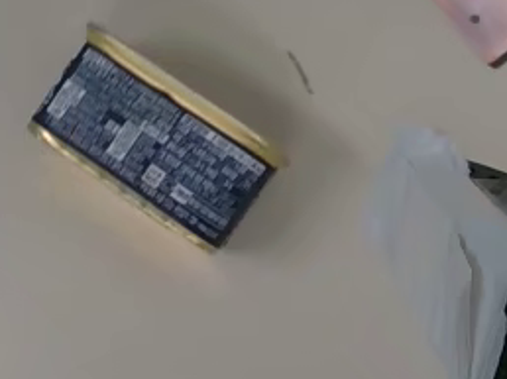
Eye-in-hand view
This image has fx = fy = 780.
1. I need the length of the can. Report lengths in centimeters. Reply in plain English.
My estimate is 9.3 cm.
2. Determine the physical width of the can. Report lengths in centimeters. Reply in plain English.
Just about 4.8 cm.
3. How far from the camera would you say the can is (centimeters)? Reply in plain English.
I'd estimate 30.3 cm.
